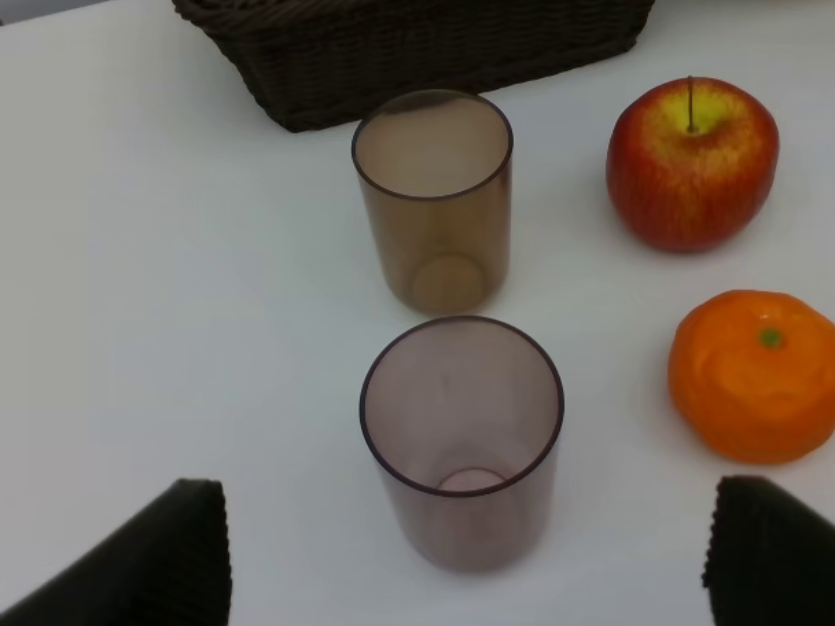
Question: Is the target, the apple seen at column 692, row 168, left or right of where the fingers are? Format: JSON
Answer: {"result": "right"}

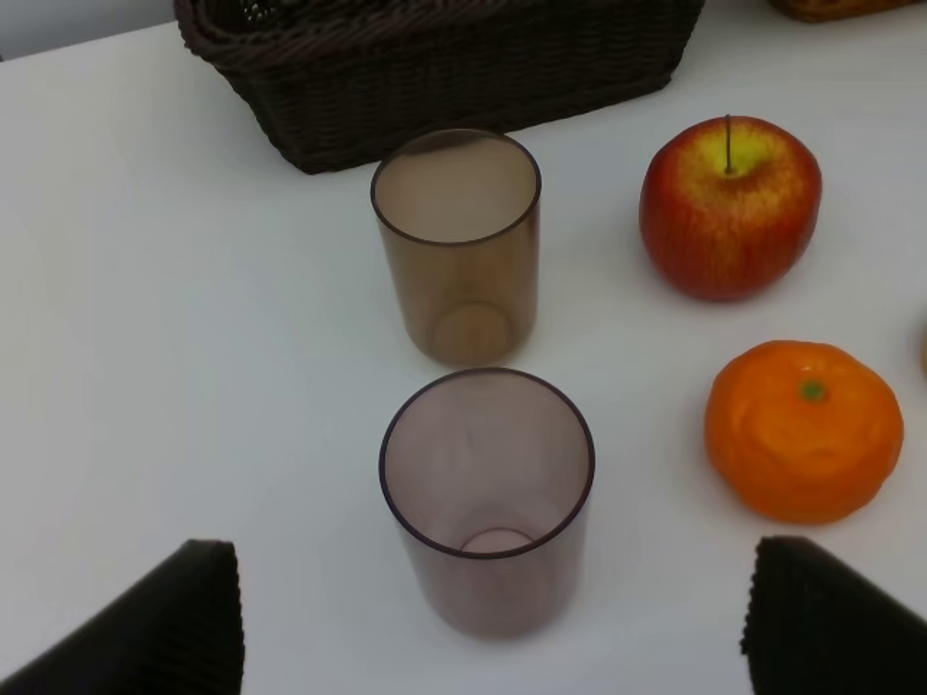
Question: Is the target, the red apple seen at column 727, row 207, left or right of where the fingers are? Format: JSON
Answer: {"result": "right"}

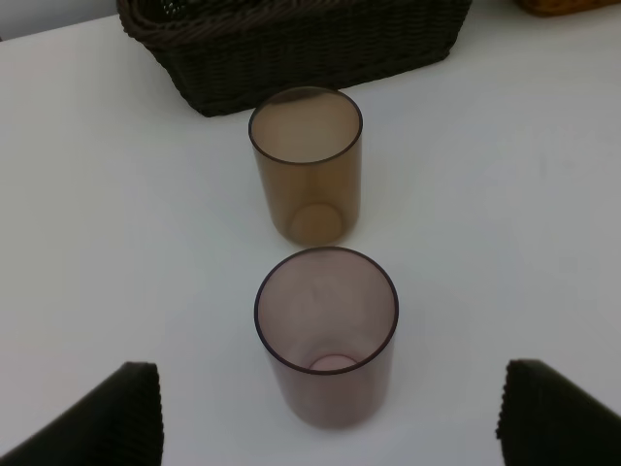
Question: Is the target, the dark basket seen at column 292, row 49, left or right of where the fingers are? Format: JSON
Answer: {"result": "left"}

